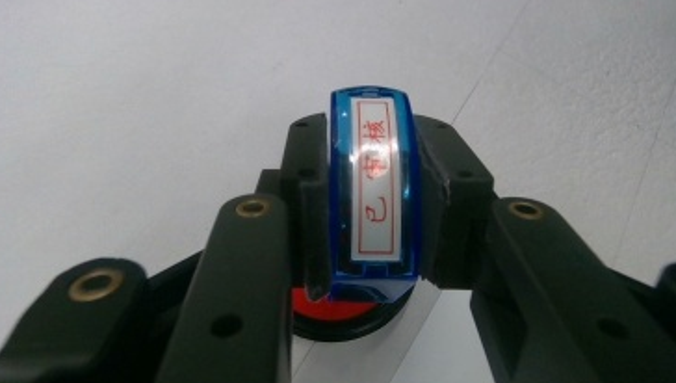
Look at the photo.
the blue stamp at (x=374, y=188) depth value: 99 millimetres.
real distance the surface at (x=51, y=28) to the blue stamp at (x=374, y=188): 192 millimetres.
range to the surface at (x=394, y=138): 101 millimetres.
